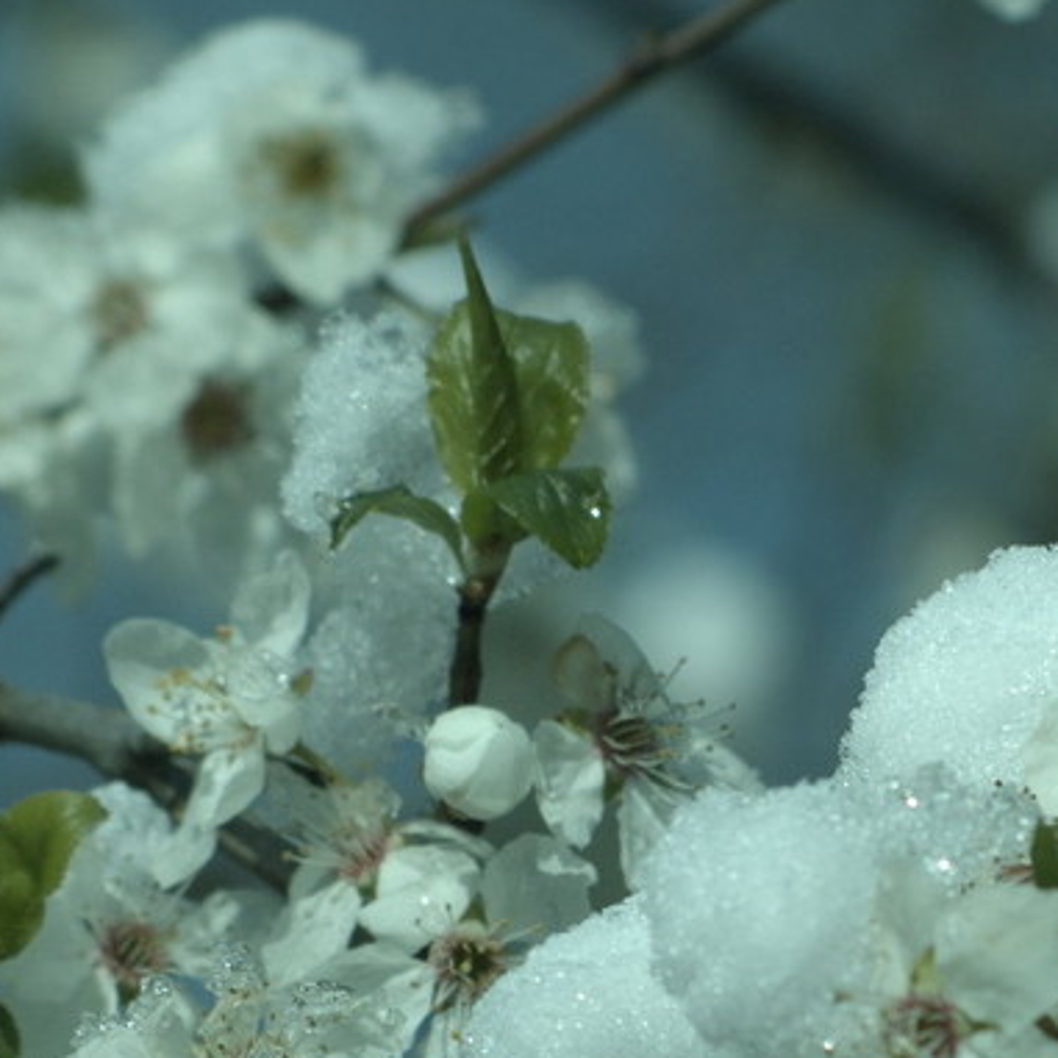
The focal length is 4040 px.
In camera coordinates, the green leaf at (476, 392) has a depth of 24.0 centimetres.
